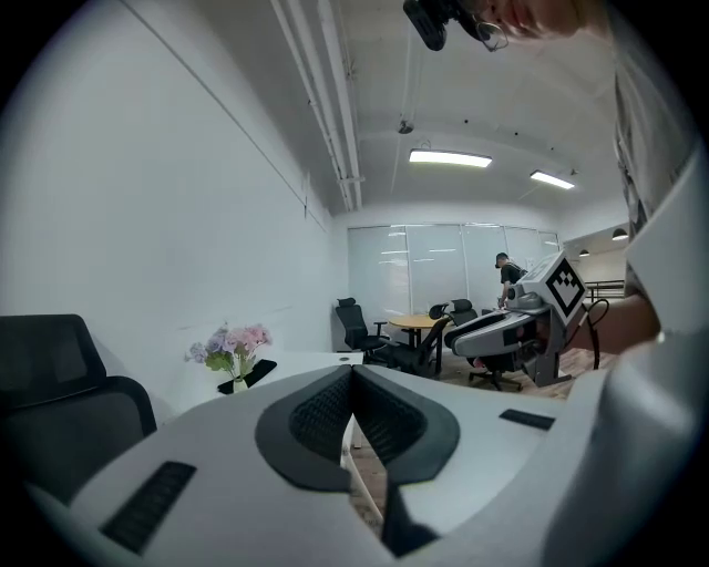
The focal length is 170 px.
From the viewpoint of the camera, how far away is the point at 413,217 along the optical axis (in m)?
2.860

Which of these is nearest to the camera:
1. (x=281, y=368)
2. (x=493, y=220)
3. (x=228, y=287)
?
(x=228, y=287)

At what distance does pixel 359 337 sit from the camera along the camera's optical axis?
2477 mm

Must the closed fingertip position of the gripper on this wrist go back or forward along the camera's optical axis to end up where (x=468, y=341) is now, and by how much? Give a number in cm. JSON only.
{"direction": "forward", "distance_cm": 5.6}

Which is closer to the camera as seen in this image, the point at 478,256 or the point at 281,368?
the point at 281,368

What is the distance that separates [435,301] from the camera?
2.773 m

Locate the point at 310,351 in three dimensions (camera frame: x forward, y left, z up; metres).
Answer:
(1.703, 0.448, -0.734)

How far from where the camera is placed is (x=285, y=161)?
1.241 metres

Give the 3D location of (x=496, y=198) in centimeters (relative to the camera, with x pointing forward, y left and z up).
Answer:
(267.8, -308.0, 181.6)

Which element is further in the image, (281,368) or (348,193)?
(348,193)

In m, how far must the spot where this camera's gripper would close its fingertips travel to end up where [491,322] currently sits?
0.215

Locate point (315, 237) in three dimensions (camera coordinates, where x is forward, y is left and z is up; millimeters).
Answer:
(2058, 472, 589)

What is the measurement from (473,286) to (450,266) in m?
0.589

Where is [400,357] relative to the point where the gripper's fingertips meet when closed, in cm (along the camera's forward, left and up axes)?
(154.9, -50.4, -73.0)

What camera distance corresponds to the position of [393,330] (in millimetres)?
2713

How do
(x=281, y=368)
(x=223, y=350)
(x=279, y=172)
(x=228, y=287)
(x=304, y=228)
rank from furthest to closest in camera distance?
(x=304, y=228), (x=279, y=172), (x=281, y=368), (x=228, y=287), (x=223, y=350)

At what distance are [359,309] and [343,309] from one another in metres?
0.308

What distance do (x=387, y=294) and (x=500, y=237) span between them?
2629 mm

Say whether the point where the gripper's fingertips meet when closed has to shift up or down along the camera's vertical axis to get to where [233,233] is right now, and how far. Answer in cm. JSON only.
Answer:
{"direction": "up", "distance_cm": 31.0}

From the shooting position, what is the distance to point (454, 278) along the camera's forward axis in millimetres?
2745

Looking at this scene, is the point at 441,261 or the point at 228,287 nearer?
the point at 228,287

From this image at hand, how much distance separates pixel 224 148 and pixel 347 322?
241.8 centimetres

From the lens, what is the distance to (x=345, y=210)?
9.826 feet

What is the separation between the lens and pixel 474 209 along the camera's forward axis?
2.730m

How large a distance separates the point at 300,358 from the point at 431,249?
9.047 ft

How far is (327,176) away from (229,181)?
2.455m

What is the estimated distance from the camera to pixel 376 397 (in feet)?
0.245
